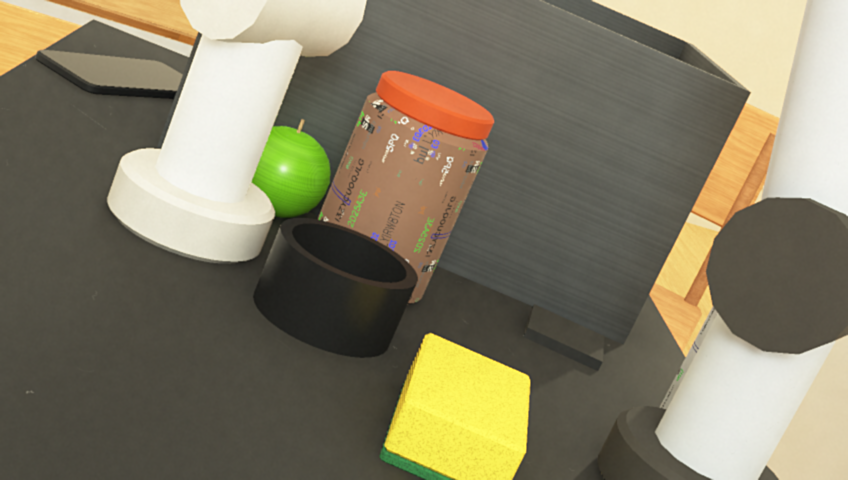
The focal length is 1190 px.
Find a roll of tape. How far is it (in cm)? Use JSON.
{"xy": [333, 294], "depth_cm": 69.6}
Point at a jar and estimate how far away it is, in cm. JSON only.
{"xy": [409, 169], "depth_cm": 77.5}
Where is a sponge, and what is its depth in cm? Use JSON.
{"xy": [458, 416], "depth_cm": 60.5}
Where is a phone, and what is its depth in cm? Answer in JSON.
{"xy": [113, 74], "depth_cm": 104.3}
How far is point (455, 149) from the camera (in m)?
0.776
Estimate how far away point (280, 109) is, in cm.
91.7
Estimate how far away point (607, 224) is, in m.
0.923
